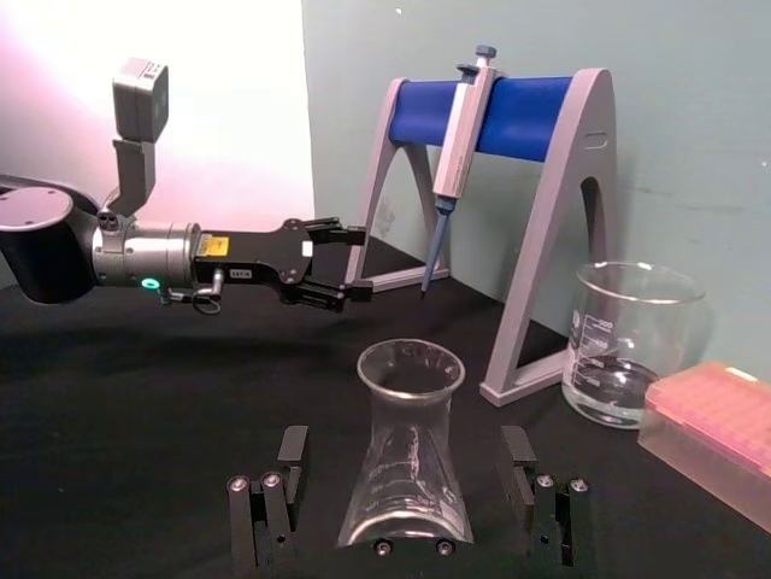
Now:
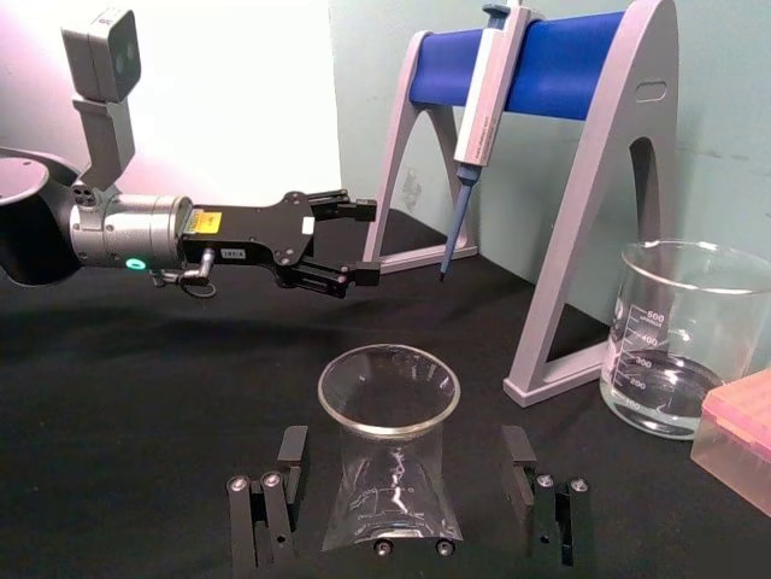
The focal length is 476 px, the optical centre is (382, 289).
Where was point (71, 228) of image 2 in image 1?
[93, 251]
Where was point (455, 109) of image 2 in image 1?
[429, 148]
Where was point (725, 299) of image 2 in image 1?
[659, 308]
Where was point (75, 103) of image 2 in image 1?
[114, 142]
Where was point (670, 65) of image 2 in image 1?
[609, 120]
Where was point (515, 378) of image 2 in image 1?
[490, 381]
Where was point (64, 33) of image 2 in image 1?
[115, 85]
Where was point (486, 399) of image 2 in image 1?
[465, 403]
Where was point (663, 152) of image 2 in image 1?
[607, 190]
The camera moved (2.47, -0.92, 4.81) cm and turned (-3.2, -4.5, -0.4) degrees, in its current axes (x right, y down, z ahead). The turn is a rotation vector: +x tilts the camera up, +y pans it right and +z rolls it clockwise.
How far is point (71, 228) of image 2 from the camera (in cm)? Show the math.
In image 1: (93, 251)
Lens distortion: small
With the camera's turn undone = (93, 251) rotated by (3.2, 4.5, 0.4) degrees = (141, 224)
Disparity in x = 141 - 71 = 70 px
Pixels from centre = 141 - 382 = -241 px
Depth = (focal length · move right - pixels from centre · move ahead) / disparity = (476 · 2.47 - (-241) · 4.81) / 70 = (1175.72 - (-1159.21)) / 70 = 2334.93 / 70 = 33.4 cm
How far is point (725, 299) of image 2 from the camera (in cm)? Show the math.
In image 1: (659, 308)
Lens distortion: small
With the camera's turn undone = (659, 308) rotated by (3.2, 4.5, 0.4) degrees = (711, 284)
Disparity in y = 284 - 299 = -15 px
Pixels from centre = 284 - 289 = -5 px
Depth = (focal length · move down - pixels from centre · move ahead) / disparity = (476 · (-0.92) - (-5) · 4.81) / (-15) = (-437.92 - (-24.05)) / (-15) = -413.87 / (-15) = 27.6 cm
